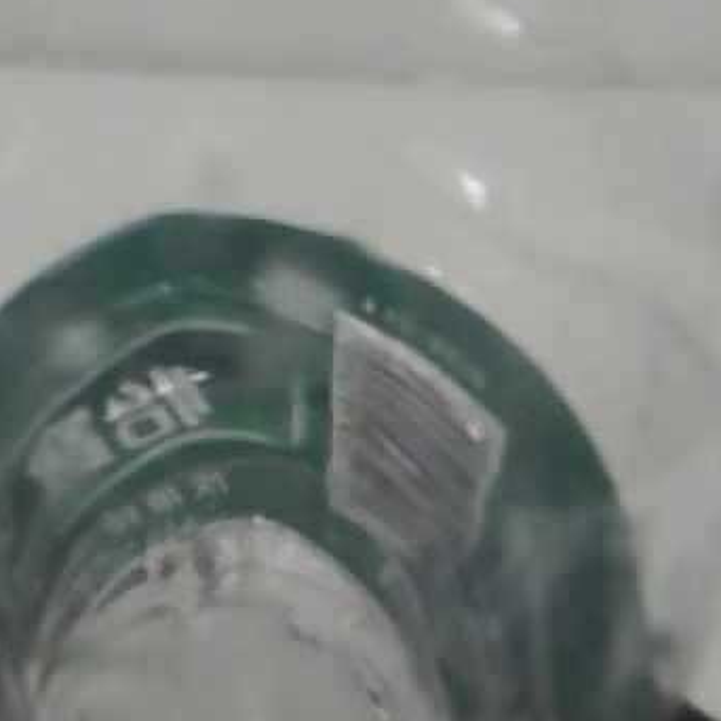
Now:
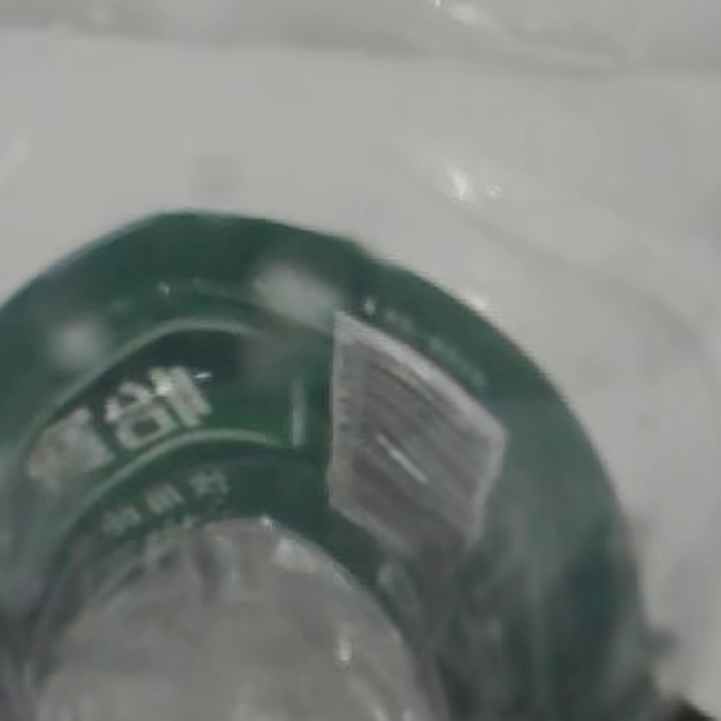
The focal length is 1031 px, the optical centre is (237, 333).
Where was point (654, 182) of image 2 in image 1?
[570, 197]
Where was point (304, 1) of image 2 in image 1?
[287, 39]
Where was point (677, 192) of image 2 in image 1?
[587, 205]
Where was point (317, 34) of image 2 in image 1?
[299, 65]
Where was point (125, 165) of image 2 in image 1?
[152, 204]
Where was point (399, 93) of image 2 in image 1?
[368, 122]
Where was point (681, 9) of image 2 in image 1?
[599, 34]
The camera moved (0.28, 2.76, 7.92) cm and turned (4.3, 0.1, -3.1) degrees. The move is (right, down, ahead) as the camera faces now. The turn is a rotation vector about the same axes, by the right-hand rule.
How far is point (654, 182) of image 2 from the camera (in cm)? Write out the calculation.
In image 1: (570, 197)
Lens distortion: small
Without the rotation = (570, 197) rotated by (-4.3, -0.1, 3.1) degrees = (571, 293)
Shift in y = 293 - 182 = 111 px
Pixels from centre = 293 - 333 = -40 px
Depth = (focal length * move down - pixels from centre * move ahead) / shift = (1031 * 2.76 - (-40) * 7.92) / 111 = (2845.56 - (-316.8)) / 111 = 3162.36 / 111 = 28.5 cm
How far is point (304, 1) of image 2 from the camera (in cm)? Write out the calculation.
In image 1: (287, 39)
Lens distortion: small
Without the rotation = (287, 39) rotated by (-4.3, -0.1, 3.1) degrees = (298, 124)
Shift in y = 124 - 1 = 123 px
Pixels from centre = 124 - 333 = -209 px
Depth = (focal length * move down - pixels from centre * move ahead) / shift = (1031 * 2.76 - (-209) * 7.92) / 123 = (2845.56 - (-1655.28)) / 123 = 4500.84 / 123 = 36.6 cm
